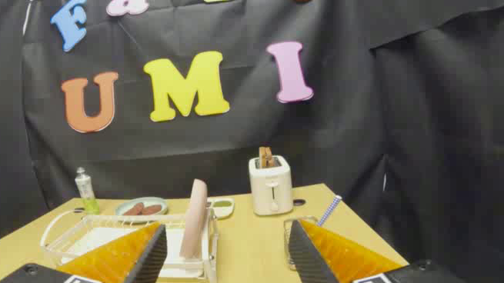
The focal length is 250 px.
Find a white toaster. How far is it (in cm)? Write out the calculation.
Position in the image: (270, 188)
Endpoints: (251, 188), (290, 182)
Span in the image = √((290 − 251)² + (188 − 182)²) = 39 px
Real span ≈ 11.9 cm
Distance = focal length × real span / span in the image = 250 × 11.9 / 39 = 76.3 cm
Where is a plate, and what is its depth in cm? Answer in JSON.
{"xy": [194, 218], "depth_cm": 43.9}
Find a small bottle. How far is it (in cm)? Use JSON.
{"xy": [85, 190], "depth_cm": 76.0}
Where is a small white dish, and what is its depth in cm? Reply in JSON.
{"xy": [221, 206], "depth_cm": 82.0}
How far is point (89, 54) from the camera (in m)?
1.013
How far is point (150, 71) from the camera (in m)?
1.035
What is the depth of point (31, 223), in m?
0.615
